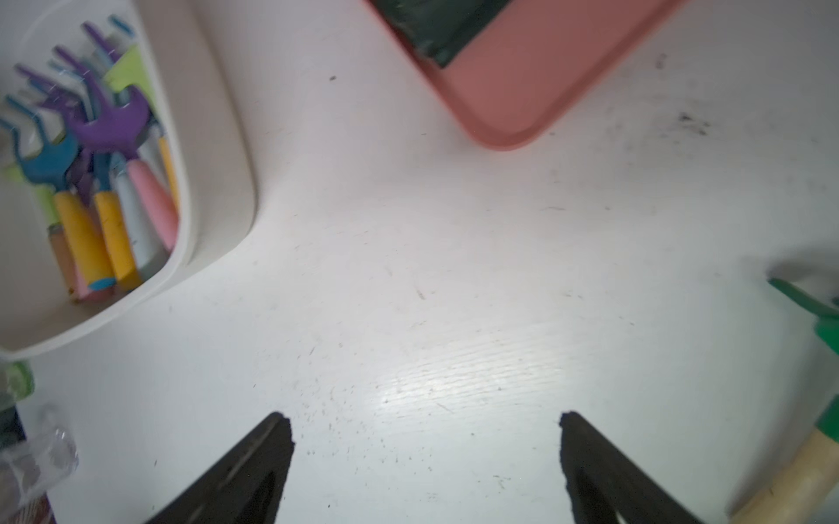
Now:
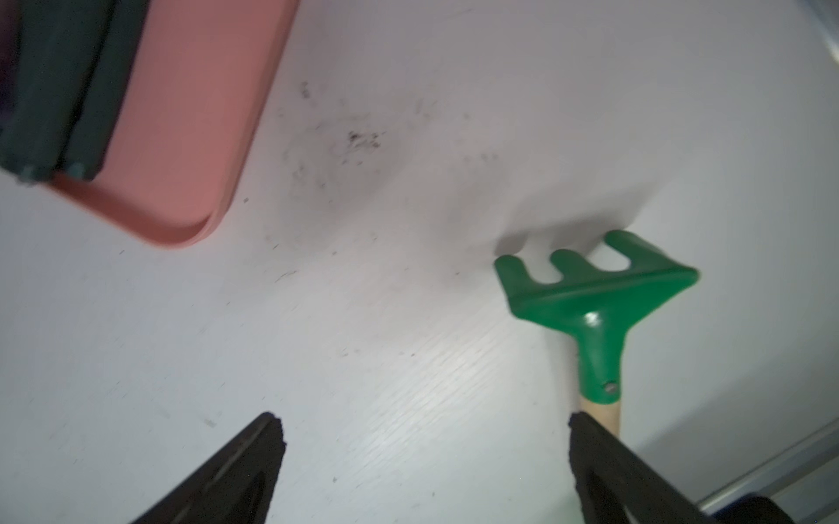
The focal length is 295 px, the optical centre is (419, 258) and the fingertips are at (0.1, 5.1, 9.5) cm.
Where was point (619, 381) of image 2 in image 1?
out of view
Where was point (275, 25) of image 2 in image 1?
out of view
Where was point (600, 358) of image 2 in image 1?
out of view
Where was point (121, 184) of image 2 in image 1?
[457, 81]
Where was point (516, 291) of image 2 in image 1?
[823, 312]
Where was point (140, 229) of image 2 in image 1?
[464, 120]
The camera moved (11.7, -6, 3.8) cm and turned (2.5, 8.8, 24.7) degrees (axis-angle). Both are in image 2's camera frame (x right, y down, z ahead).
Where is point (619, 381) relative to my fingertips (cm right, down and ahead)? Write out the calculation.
Same point in image 1: out of view, so can't triangulate
Depth by eye: about 13.3 cm
Right of the camera: about 9.0 cm
Down from the camera: about 5.2 cm
From the fingertips = (right, down, depth) - fingertips = (9.0, 5.2, 13.3) - (0.1, 5.1, 9.5) = (8.9, 0.1, 3.8) cm
Between the fingers? no
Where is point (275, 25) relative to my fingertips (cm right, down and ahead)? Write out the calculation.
Same point in image 1: out of view, so can't triangulate
Depth by eye: about 14.2 cm
Right of the camera: about -7.0 cm
Down from the camera: about -10.5 cm
From the fingertips = (right, down, depth) - fingertips = (-7.0, -10.5, 14.2) - (0.1, 5.1, 9.5) = (-7.1, -15.6, 4.7) cm
Between the fingers? no
